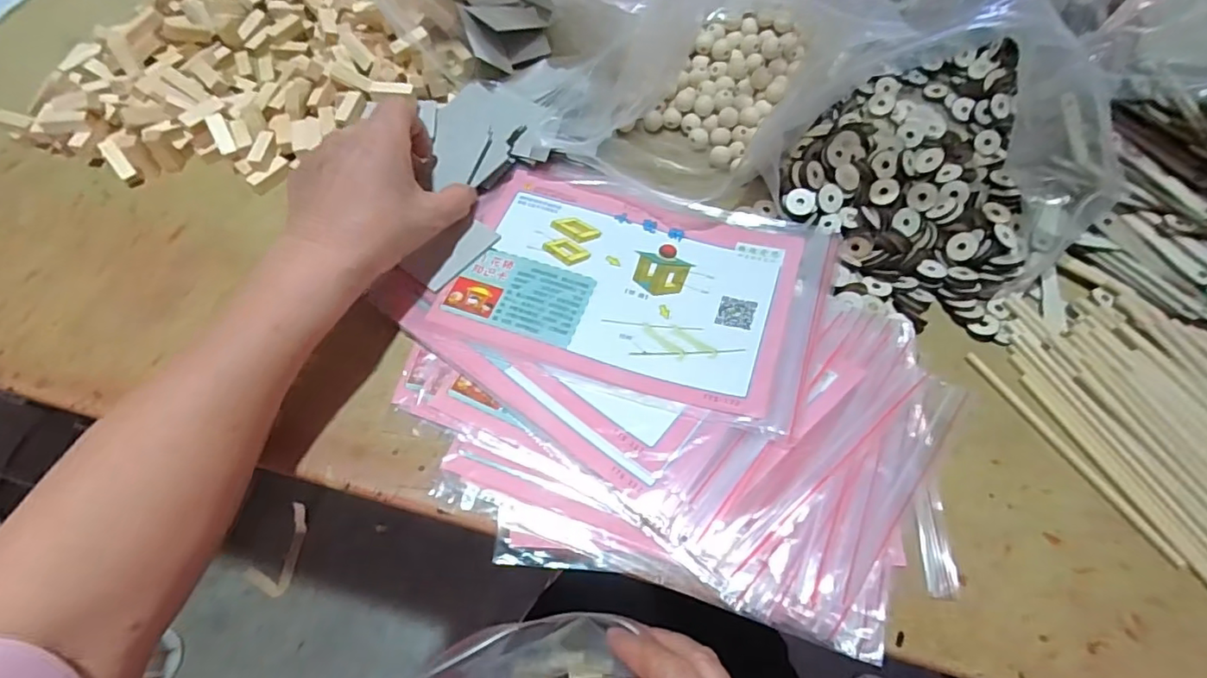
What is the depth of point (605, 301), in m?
0.375
